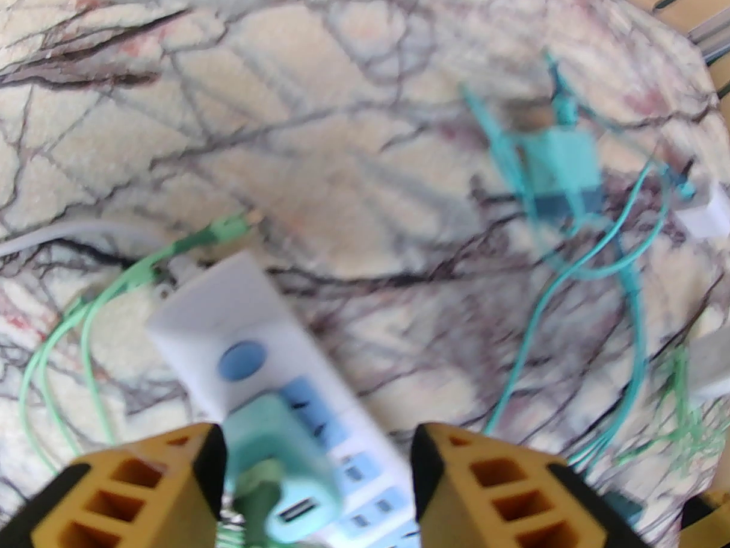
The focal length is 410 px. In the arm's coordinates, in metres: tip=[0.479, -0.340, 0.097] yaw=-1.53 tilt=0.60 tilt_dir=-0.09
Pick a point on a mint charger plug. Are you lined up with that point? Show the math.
Mint charger plug: at (278, 454)
Where the gripper would land if lowered straight down: (287, 382)
Gap right in the picture ≈ -0.005 m
Gap up in the picture ≈ -0.019 m
Picture right, in the arm's axes = (cos(yaw), sin(yaw)) = (cos(-1.53), sin(-1.53)) = (0.041, -0.999)
Picture up, in the arm's axes = (-sin(yaw), cos(yaw)) = (0.999, 0.041)
Move = gap right × picture right + gap up × picture up = -0.005 × (0.041, -0.999) + (-0.019) × (0.999, 0.041) = (-0.019, 0.004) m
New position = tip + move = (0.479, -0.340) + (-0.019, 0.004) = (0.460, -0.336) m
Length of the move = √((-0.019)² + 0.004²) = 0.019 m
Lined up (within 0.02 m)? 0.019 < 0.02, so yes
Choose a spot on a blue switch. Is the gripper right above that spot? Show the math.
Blue switch: at (243, 361)
Where the gripper would land if lowered straight down: (287, 382)
Gap right in the picture ≈ -0.017 m
Gap up in the picture ≈ 0.009 m
Picture right, in the arm's axes = (cos(yaw), sin(yaw)) = (cos(-1.53), sin(-1.53)) = (0.041, -0.999)
Picture up, in the arm's axes = (-sin(yaw), cos(yaw)) = (0.999, 0.041)
Move = gap right × picture right + gap up × picture up = -0.017 × (0.041, -0.999) + 0.009 × (0.999, 0.041) = (0.008, 0.017) m
New position = tip + move = (0.479, -0.340) + (0.008, 0.017) = (0.487, -0.323) m
Length of the move = √(0.008² + 0.017²) = 0.019 m
Lined up (within 0.02 m)? 0.019 < 0.02, so yes
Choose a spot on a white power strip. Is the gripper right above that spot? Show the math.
White power strip: at (209, 315)
Where the gripper would land if lowered straight down: (287, 382)
Gap right in the picture ≈ -0.029 m
Gap up in the picture ≈ 0.026 m
Picture right, in the arm's axes = (cos(yaw), sin(yaw)) = (cos(-1.53), sin(-1.53)) = (0.041, -0.999)
Picture up, in the arm's axes = (-sin(yaw), cos(yaw)) = (0.999, 0.041)
Move = gap right × picture right + gap up × picture up = -0.029 × (0.041, -0.999) + 0.026 × (0.999, 0.041) = (0.025, 0.030) m
New position = tip + move = (0.479, -0.340) + (0.025, 0.030) = (0.504, -0.310) m
Length of the move = √(0.025² + 0.030²) = 0.039 m
Lined up (within 0.02 m)? 0.039 ≥ 0.02, so no
